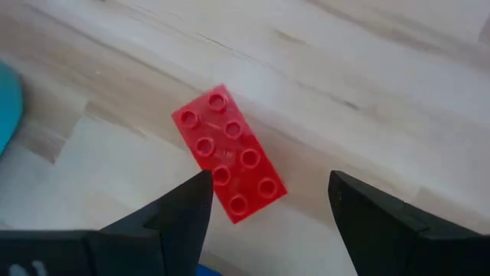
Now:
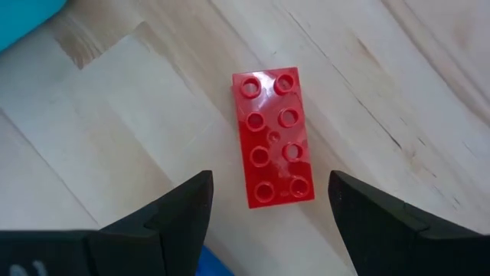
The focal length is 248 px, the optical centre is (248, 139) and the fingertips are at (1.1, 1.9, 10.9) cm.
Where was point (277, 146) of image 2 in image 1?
[233, 159]
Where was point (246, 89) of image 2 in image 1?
[188, 122]
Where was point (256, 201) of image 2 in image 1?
[235, 215]
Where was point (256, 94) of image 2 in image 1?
[197, 123]
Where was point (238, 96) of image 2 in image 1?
[184, 131]
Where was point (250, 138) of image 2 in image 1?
[207, 162]
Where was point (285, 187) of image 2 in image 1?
[254, 193]
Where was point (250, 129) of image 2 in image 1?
[203, 155]
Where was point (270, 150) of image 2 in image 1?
[228, 166]
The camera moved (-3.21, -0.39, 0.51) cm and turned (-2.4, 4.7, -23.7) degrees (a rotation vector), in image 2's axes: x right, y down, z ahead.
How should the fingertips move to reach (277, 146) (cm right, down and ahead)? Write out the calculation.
Match in image 1: (233, 159)
Lens distortion: small
Without the rotation = (233, 159) rotated by (2.4, -4.7, 23.7) degrees = (208, 137)
Shift in x = 208 - 277 = -69 px
Pixels from centre = 208 - 248 = -40 px
Depth = (focal length * move right - pixels from centre * move ahead) / shift = (248 * (-3.21) - (-40) * 0.51) / (-69) = (-796.08 - (-20.4)) / (-69) = -775.68 / (-69) = 11.2 cm
Right of the camera = (x - centre x) * depth / focal length = (277 - 248) * 11.2 / 248 = 1.3 cm
Down from the camera = (y - centre y) * depth / focal length = (146 - 139) * 11.2 / 248 = 0.3 cm
Offset = (right, down, depth) - fingertips = (1.3, 0.3, 11.2) - (1.1, 1.9, 10.9) = (0.2, -1.6, 0.3) cm
Between the fingers? maybe
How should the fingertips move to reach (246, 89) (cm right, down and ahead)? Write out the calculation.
Match in image 1: (188, 122)
Lens distortion: small
Without the rotation = (188, 122) rotated by (2.4, -4.7, 23.7) degrees = (181, 84)
Shift in x = 181 - 246 = -65 px
Pixels from centre = 181 - 248 = -67 px
Depth = (focal length * move right - pixels from centre * move ahead) / shift = (248 * (-3.21) - (-67) * 0.51) / (-65) = (-796.08 - (-34.17)) / (-65) = -761.91 / (-65) = 11.7 cm
Right of the camera = (x - centre x) * depth / focal length = (246 - 248) * 11.7 / 248 = -0.1 cm
Down from the camera = (y - centre y) * depth / focal length = (89 - 139) * 11.7 / 248 = -2.4 cm
Offset = (right, down, depth) - fingertips = (-0.1, -2.4, 11.7) - (1.1, 1.9, 10.9) = (-1.2, -4.3, 0.8) cm
Between the fingers? no
